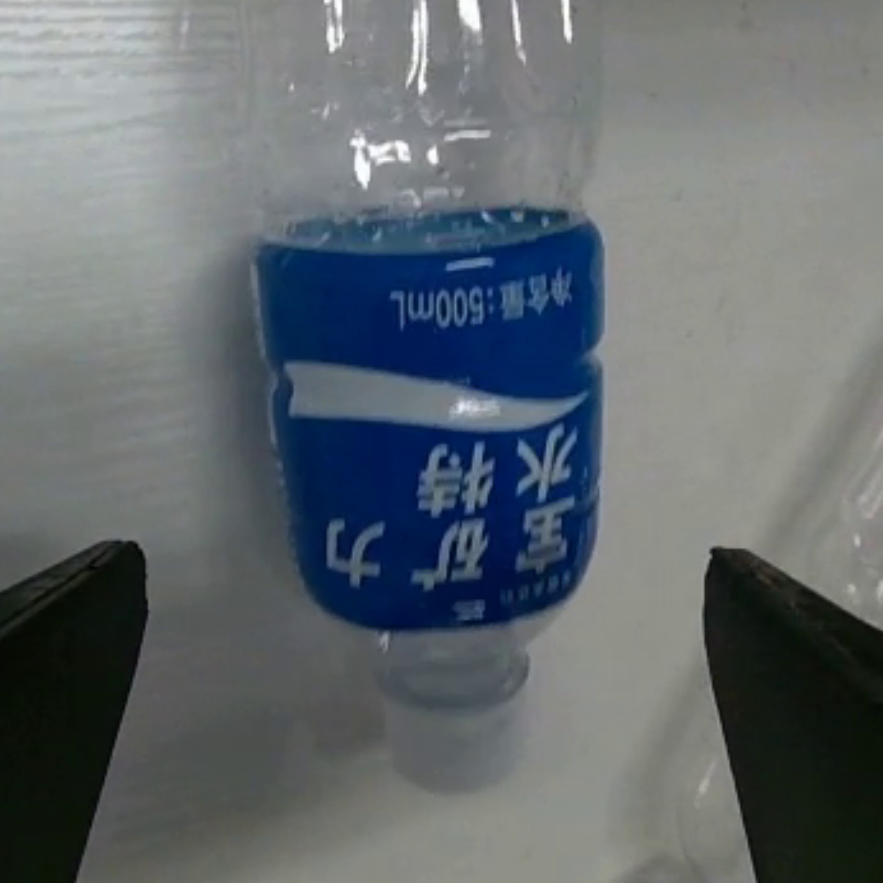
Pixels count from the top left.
Report the vector from the camera to the blue label as three numbers in inches, with axes x right, y down, z forward.
Answer: (-0.1, -0.5, 6.3)
